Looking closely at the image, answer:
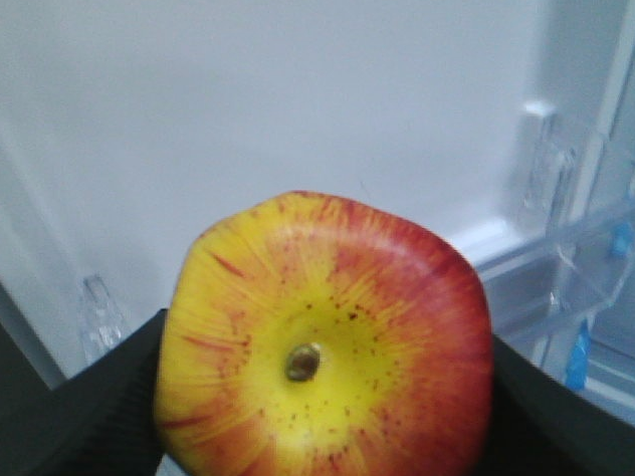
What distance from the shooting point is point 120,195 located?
245 mm

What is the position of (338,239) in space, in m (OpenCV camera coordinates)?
(0.004, 0.000, 0.088)

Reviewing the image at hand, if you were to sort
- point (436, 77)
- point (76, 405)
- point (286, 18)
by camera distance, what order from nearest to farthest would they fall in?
point (76, 405), point (286, 18), point (436, 77)

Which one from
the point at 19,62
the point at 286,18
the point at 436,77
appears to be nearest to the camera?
the point at 19,62

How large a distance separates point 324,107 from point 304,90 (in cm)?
1.7

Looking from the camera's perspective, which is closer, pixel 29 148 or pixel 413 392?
pixel 413 392

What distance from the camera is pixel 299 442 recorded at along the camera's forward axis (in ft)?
0.273

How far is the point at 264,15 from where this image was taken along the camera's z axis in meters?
0.234

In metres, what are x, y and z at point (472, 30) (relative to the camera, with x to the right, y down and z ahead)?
(0.091, -0.122, 0.288)

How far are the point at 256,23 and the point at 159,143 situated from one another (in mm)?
76

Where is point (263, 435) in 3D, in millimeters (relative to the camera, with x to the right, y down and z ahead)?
(-9, 32, 82)

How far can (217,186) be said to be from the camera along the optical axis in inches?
10.82

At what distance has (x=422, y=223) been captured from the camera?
35.7cm

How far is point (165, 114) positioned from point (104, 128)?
29 mm

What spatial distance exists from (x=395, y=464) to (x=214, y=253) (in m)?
0.045

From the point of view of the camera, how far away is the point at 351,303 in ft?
0.286

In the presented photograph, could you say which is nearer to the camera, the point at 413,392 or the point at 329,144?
the point at 413,392

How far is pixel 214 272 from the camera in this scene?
0.286 ft

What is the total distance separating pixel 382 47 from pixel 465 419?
0.805 feet

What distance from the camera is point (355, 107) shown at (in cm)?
29.2

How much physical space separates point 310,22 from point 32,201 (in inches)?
6.15

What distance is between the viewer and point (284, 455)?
0.083m

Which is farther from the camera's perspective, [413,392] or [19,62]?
[19,62]
